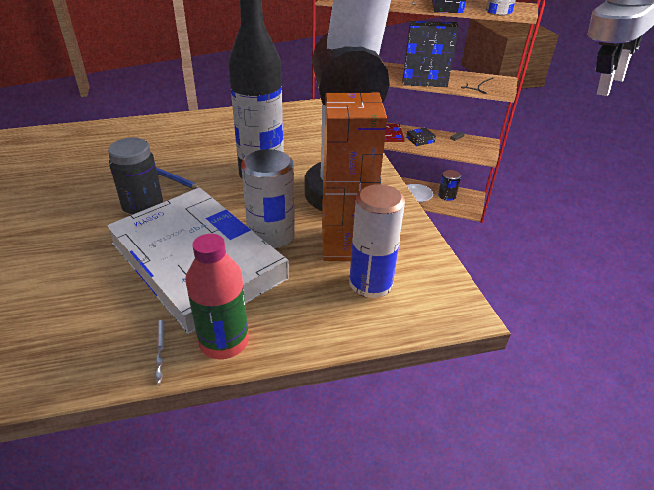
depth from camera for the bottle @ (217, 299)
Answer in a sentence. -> The depth of the bottle @ (217, 299) is 48.0 cm.
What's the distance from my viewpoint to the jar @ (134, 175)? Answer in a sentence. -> The jar @ (134, 175) appears at a camera distance of 68.3 cm.
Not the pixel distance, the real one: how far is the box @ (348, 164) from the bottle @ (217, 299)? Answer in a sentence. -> Taking depth into account, the box @ (348, 164) and the bottle @ (217, 299) are 21.5 cm apart.
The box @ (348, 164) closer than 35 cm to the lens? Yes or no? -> No
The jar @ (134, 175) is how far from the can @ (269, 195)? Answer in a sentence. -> Going straight from the can @ (269, 195) to the jar @ (134, 175) covers 20.9 cm.
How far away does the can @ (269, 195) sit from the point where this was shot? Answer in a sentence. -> The camera's distance to the can @ (269, 195) comes out to 62.0 cm.
